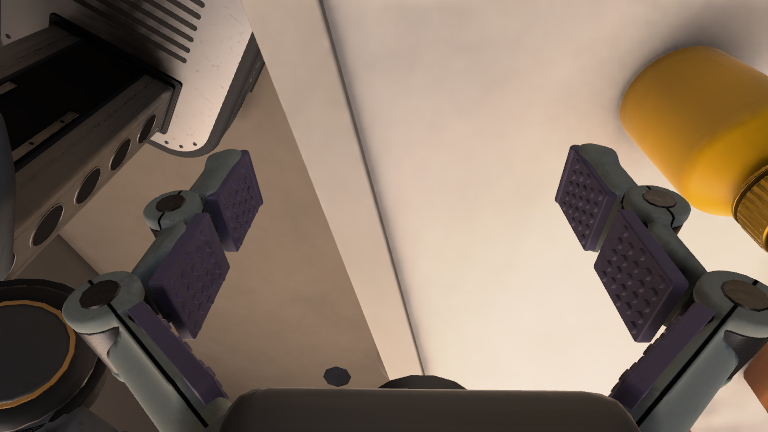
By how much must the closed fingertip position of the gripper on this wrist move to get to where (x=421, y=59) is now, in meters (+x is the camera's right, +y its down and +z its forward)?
(0.011, -0.063, 0.059)

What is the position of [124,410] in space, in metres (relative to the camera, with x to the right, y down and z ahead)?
(-1.008, 0.756, 1.537)

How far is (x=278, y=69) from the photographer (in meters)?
0.196

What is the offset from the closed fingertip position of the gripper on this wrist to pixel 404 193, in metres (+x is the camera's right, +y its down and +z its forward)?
(0.005, 0.001, 0.114)

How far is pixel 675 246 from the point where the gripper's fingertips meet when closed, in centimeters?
7.9

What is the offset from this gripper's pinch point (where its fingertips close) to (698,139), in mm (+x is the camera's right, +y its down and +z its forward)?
(114, -15, 14)

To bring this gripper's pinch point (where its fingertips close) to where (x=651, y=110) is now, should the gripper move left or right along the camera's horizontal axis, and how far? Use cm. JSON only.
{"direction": "right", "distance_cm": 11.4}

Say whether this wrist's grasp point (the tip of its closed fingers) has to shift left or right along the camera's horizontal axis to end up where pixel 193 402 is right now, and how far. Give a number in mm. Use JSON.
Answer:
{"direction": "left", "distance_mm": 42}

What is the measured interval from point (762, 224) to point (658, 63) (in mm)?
93

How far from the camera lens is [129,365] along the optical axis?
79 mm

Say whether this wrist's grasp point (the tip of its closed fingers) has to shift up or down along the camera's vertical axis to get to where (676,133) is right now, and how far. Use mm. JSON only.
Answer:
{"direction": "up", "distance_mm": 19}

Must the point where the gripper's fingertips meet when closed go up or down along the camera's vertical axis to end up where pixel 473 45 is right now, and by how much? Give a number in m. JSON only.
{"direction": "up", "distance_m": 0.068}

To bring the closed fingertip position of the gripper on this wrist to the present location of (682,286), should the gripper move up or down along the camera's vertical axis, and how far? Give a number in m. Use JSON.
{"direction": "down", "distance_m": 0.030}

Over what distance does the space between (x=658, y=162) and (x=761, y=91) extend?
4.2 centimetres

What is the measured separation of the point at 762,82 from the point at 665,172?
0.147ft

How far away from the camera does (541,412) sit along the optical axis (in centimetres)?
2.9

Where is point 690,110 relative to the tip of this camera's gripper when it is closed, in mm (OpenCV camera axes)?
(117, -28, 22)

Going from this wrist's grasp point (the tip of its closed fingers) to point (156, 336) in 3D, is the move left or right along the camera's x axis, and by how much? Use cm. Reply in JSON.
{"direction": "left", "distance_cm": 5.2}

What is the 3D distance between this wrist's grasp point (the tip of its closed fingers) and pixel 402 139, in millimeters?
93

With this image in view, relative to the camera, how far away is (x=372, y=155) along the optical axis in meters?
0.235
